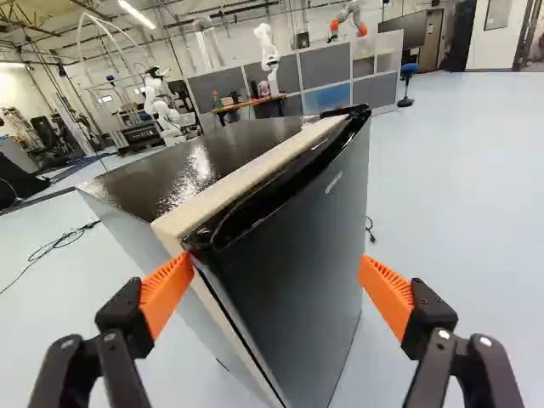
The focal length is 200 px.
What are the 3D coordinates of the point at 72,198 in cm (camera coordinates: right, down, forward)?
(-309.0, -21.1, 293.9)

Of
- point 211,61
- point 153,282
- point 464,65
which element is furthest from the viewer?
point 464,65

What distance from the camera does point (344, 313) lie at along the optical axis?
1.862 ft

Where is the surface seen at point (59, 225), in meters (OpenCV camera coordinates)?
(-2.449, 0.144, 2.183)

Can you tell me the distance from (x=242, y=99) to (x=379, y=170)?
2222 mm

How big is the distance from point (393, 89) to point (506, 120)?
1.732 meters

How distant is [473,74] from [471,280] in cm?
851.6

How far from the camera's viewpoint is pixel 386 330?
76.1 centimetres

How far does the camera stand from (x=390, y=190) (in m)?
1.620

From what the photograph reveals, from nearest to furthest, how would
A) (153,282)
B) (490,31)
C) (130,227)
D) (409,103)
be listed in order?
1. (153,282)
2. (130,227)
3. (409,103)
4. (490,31)

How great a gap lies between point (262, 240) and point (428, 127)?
11.186 feet

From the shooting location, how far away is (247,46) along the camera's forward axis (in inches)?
269.79

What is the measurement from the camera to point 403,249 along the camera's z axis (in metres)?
1.105

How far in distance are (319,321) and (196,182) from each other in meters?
0.347

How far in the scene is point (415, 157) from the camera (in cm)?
204.3

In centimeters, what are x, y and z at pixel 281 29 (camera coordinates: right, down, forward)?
(2.3, -611.9, 667.3)

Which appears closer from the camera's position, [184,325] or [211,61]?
[184,325]

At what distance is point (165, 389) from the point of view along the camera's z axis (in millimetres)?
720

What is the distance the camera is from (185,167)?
12.98 inches

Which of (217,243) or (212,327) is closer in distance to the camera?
(217,243)

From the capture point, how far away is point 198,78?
2698 mm

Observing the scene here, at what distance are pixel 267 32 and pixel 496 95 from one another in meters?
4.261

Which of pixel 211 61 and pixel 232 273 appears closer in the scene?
pixel 232 273
